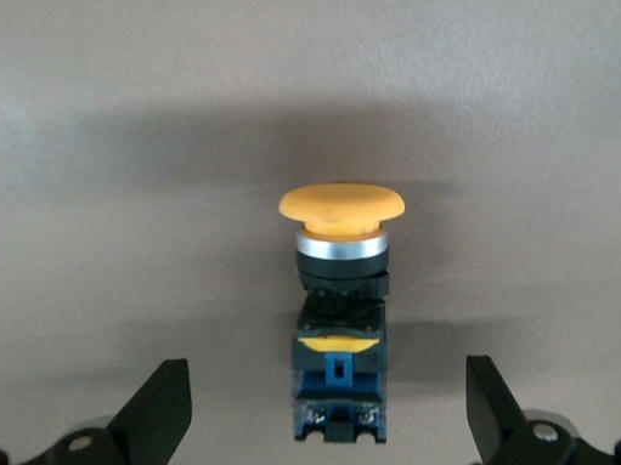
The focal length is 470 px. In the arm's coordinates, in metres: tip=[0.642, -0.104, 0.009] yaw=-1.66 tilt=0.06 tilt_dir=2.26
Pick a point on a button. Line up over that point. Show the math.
Button: pixel (338, 304)
Going straight down, the gripper lands at: (328, 365)
Gap right in the image ≈ 0.006 m
Gap up in the image ≈ 0.028 m
Image right, in the arm's axes = (cos(yaw), sin(yaw)) = (cos(-1.66), sin(-1.66)) = (-0.089, -0.996)
Image up, in the arm's axes = (-sin(yaw), cos(yaw)) = (0.996, -0.089)
Move = gap right × image right + gap up × image up = 0.006 × (-0.089, -0.996) + 0.028 × (0.996, -0.089) = (0.027, -0.008) m
Target = tip + move = (0.642, -0.104) + (0.027, -0.008) = (0.669, -0.112) m
Distance to move = √(0.027² + (-0.008)²) = 0.028 m
Lined up already (within 0.02 m)? 0.028 ≥ 0.02, so no
